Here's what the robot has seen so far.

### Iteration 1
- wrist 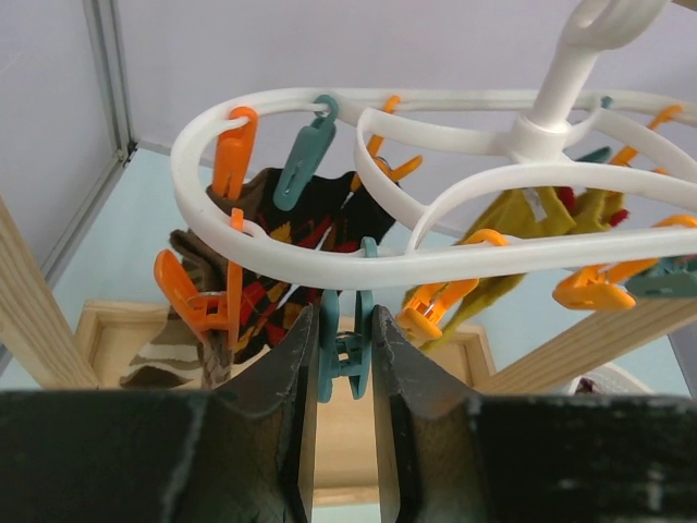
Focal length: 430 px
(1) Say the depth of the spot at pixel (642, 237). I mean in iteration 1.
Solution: 0.166 m.
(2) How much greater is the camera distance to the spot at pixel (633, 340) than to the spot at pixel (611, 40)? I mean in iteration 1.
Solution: 0.260 m.

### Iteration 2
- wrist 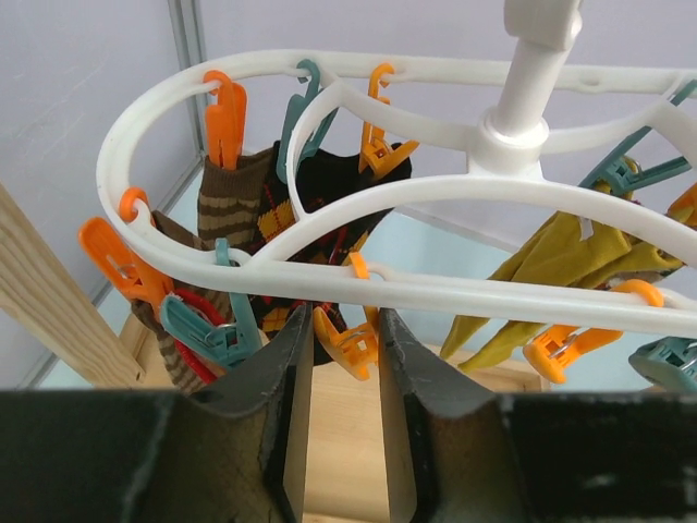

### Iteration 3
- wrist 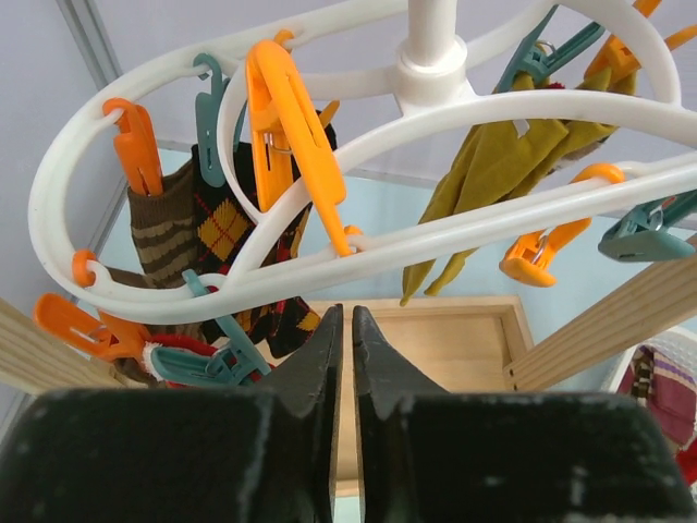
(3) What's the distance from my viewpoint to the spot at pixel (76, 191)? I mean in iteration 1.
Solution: 0.650 m.
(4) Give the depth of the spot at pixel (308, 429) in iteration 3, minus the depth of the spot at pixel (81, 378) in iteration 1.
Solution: -0.378 m.

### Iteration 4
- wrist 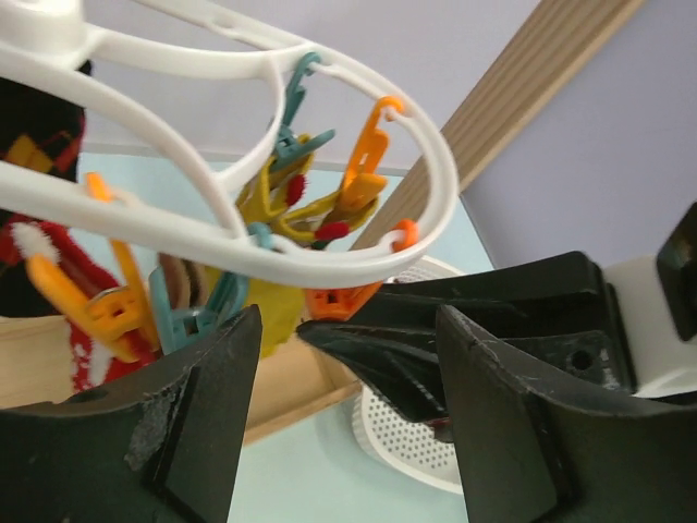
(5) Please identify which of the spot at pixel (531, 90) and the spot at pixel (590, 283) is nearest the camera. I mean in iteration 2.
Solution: The spot at pixel (531, 90).
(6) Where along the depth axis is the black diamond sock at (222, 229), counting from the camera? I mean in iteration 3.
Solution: 0.255 m.
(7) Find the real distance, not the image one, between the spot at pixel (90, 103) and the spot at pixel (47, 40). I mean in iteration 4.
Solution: 0.021 m.
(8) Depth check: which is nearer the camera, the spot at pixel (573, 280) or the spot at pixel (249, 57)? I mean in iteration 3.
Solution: The spot at pixel (249, 57).
